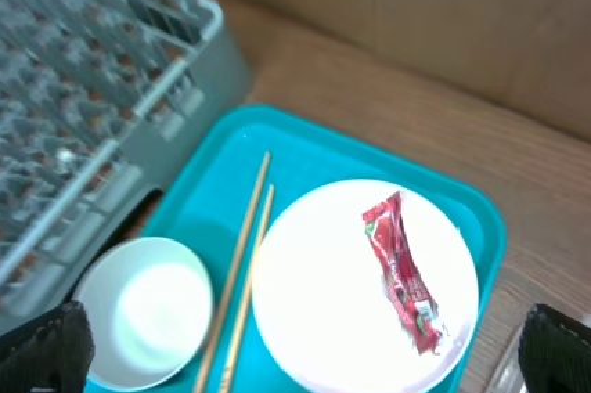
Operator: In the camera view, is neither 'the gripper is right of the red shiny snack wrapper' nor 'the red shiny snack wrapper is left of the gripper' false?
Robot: no
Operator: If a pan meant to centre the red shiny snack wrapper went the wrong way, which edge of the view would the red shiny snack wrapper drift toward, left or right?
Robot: right
